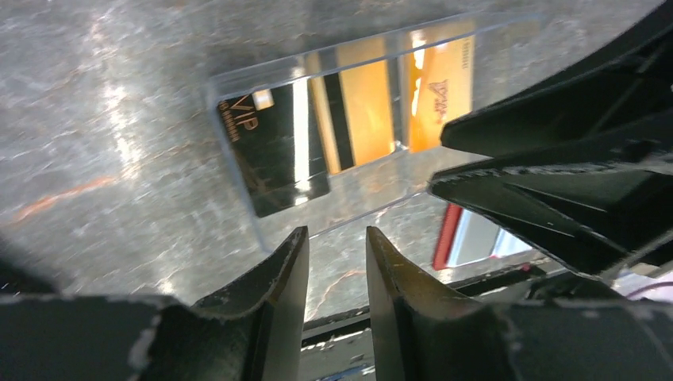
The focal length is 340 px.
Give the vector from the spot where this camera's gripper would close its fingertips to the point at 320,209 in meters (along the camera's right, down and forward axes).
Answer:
(-0.016, -0.005, 0.128)

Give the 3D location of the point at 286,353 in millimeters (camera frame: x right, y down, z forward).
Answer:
(-13, 37, 79)

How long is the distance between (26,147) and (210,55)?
11.0 cm

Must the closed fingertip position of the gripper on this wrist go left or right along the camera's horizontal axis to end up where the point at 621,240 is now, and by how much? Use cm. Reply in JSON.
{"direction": "right", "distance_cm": 10.8}

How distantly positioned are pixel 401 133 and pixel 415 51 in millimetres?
65

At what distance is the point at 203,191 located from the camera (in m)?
0.23

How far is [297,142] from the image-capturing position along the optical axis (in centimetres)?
21.7

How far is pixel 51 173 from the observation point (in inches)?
7.63

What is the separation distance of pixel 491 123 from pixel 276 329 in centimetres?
14.7

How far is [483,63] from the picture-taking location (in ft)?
0.91

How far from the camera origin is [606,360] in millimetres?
30

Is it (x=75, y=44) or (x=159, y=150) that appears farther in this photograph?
(x=159, y=150)

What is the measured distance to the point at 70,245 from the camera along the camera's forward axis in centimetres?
21.5

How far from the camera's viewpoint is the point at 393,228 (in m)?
0.32

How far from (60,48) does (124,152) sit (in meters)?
0.06

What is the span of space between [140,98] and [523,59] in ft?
0.96

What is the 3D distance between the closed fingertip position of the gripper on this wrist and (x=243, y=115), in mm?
94

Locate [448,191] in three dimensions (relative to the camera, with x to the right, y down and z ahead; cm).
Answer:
(4.9, 0.0, 15.9)

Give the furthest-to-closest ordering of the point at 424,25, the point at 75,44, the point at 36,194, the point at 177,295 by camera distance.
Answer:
the point at 177,295 > the point at 424,25 > the point at 36,194 > the point at 75,44

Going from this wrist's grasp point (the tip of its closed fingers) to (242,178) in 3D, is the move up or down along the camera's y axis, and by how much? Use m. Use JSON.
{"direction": "up", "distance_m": 0.026}

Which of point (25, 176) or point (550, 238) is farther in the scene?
point (25, 176)

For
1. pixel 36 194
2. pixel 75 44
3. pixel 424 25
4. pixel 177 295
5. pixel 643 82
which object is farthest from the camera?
pixel 177 295

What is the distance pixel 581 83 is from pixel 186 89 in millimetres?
201

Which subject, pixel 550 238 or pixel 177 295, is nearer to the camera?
pixel 550 238

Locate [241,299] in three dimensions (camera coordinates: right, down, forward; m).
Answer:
(-0.022, 0.023, 0.074)

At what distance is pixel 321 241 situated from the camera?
0.963ft

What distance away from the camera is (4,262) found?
0.671 feet
